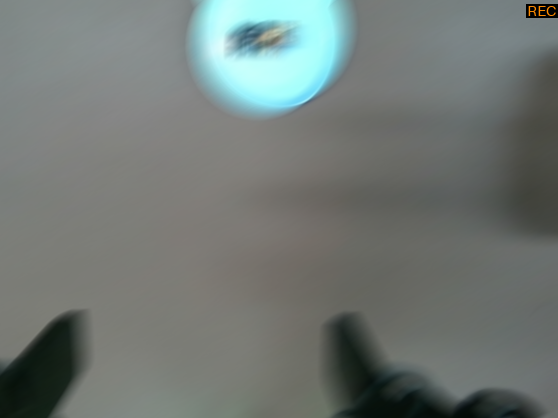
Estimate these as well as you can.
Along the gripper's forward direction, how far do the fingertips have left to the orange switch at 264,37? 36.5 centimeters
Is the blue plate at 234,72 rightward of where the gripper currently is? yes
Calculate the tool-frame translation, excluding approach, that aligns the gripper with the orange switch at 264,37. right 4.8 centimeters, up 20.3 centimeters
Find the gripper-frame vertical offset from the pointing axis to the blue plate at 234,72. up 16.8 centimeters
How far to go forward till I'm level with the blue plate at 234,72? 40.4 centimeters
